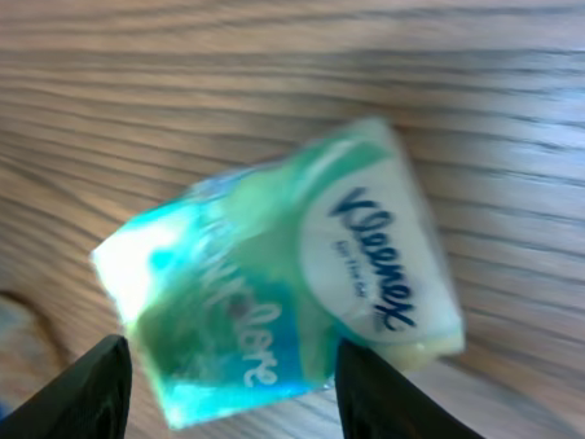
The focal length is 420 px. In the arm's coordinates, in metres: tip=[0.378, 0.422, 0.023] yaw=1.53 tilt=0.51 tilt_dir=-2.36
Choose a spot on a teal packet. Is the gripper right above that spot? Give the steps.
Teal packet: at (285, 262)
Going straight down, the gripper lands at: (236, 358)
Gap right in the image ≈ 0.011 m
Gap up in the image ≈ 0.023 m
Image right, in the arm's axes = (cos(yaw), sin(yaw)) = (cos(1.53), sin(1.53)) = (0.041, 0.999)
Image up, in the arm's axes = (-sin(yaw), cos(yaw)) = (-0.999, 0.041)
Move = gap right * image right + gap up * image up = 0.011 * (0.041, 0.999) + 0.023 * (-0.999, 0.041) = (-0.023, 0.012) m
New position = tip + move = (0.378, 0.422) + (-0.023, 0.012) = (0.355, 0.434) m
Length of the move = sqrt((-0.023)^2 + 0.012^2) = 0.026 m
Lined up (within 0.02 m)? 0.026 >= 0.02, so no
